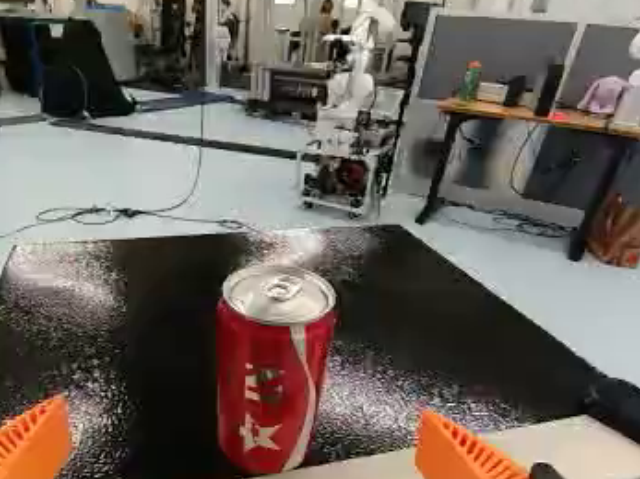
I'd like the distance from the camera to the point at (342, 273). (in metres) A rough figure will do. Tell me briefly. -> The estimated depth of the point at (342, 273) from the camera is 0.49 m.
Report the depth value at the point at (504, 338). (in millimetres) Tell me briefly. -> In this image, the depth of the point at (504, 338) is roughly 404 mm.
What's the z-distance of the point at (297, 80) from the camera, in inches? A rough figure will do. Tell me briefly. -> The distance from the camera to the point at (297, 80) is 238 in.
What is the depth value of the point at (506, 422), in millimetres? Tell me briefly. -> In camera coordinates, the point at (506, 422) has a depth of 307 mm.
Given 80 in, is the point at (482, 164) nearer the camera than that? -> nope
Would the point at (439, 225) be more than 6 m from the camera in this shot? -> nope
